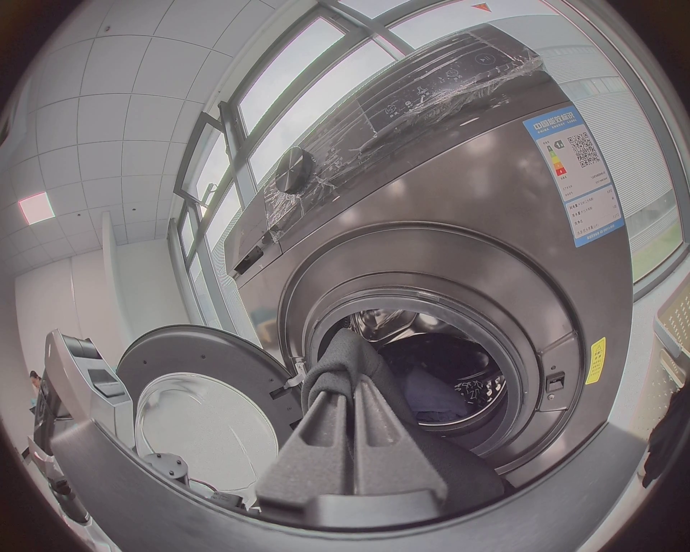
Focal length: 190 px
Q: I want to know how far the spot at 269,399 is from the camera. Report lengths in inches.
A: 11 in
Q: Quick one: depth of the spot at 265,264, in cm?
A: 29 cm
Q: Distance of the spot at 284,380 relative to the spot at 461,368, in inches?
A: 18 in
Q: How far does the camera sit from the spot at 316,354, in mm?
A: 285 mm
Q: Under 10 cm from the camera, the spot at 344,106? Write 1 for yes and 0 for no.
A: 0
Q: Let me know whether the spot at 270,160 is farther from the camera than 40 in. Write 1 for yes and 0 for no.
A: 1
